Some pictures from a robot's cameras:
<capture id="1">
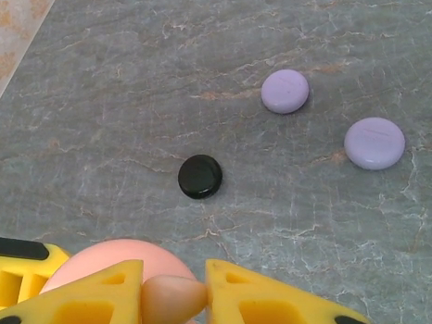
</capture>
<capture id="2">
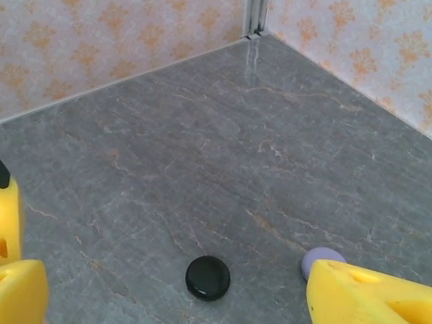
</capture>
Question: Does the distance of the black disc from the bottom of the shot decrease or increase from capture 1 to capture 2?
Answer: Decrease

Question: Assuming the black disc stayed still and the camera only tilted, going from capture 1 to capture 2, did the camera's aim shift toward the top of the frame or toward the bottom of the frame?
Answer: Toward the top of the frame

